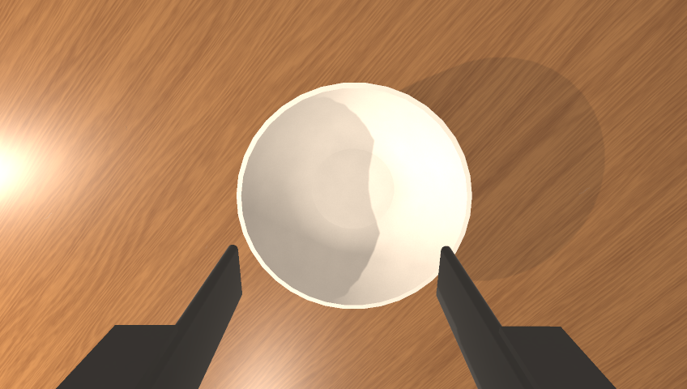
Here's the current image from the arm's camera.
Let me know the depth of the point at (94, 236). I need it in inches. The depth at the point at (94, 236) is 10.8 inches.
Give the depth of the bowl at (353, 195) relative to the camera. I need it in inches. The bowl at (353, 195) sits 10.2 inches from the camera.
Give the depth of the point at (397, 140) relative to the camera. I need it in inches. The depth of the point at (397, 140) is 9.5 inches.
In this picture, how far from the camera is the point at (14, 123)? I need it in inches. The point at (14, 123) lies at roughly 10.0 inches from the camera.
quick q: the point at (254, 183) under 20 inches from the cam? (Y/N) Y
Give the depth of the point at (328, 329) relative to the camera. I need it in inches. Measured from the camera, the point at (328, 329) is 11.5 inches away.
